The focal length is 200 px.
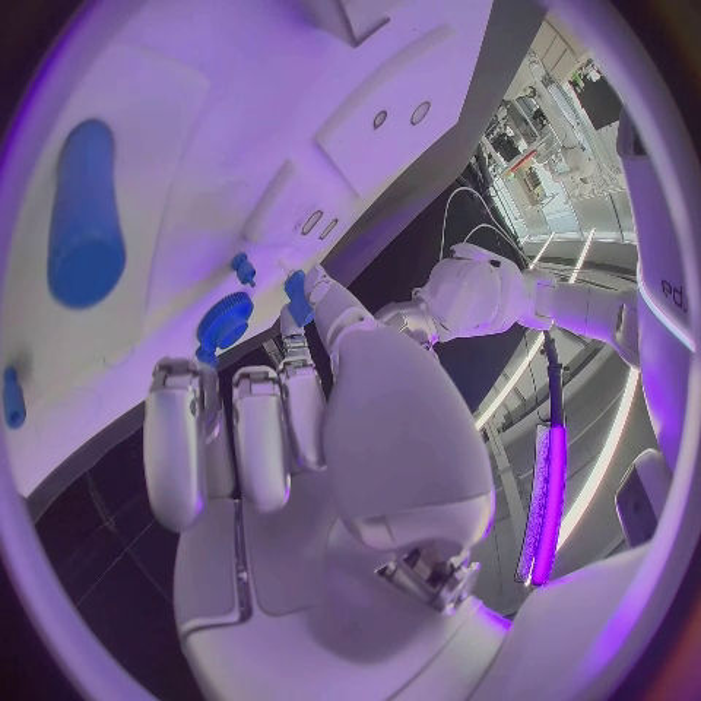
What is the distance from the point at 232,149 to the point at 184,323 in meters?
0.119

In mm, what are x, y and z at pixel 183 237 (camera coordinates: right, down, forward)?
(-83, -47, 75)

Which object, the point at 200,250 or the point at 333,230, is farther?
the point at 333,230

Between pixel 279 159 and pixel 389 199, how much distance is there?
223 mm

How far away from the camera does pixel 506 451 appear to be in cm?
218.8

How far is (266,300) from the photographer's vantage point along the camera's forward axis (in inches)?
9.55

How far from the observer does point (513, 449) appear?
212.6 centimetres

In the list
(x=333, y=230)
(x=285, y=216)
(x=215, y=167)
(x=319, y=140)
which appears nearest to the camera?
(x=215, y=167)

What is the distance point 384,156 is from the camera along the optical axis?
5.72 inches

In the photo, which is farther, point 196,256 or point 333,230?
point 333,230

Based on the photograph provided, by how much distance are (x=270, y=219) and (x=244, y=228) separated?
18 mm

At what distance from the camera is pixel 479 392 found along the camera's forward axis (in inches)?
47.06

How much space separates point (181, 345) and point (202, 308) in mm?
42

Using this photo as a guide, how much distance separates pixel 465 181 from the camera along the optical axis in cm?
51.5

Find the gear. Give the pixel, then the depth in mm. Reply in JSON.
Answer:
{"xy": [222, 320], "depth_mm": 159}

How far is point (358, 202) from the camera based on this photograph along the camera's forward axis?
0.196m

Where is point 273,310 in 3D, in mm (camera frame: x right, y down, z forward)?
(-110, -50, 296)

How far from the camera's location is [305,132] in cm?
8.2
